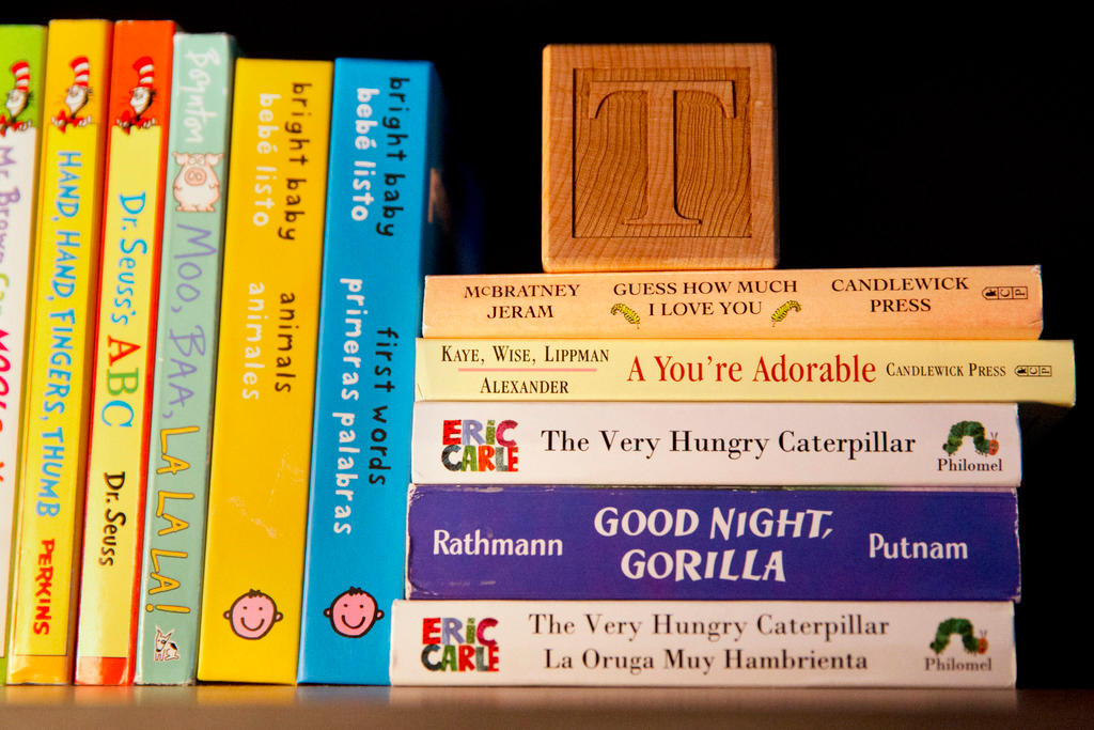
The teal book spine seen at 184,357 lies at a distance from the purple book seen at 714,542 of about 12 cm.
The scene depth at the wooden alphabet block seen at 658,156 is 38 cm.
The direct distance between the white book seen at 701,645 and point 50,594 works out to 13 cm.
The distance between the lens and the book spine seen at 125,350 is 37 cm.
The teal book spine seen at 184,357 appears at a camera distance of 37 cm.
The white book seen at 701,645 lies at roughly 35 cm from the camera.
Along the camera's viewing axis, point 50,594 is 36 cm out.
From the lens, point 46,84 is about 38 cm away.
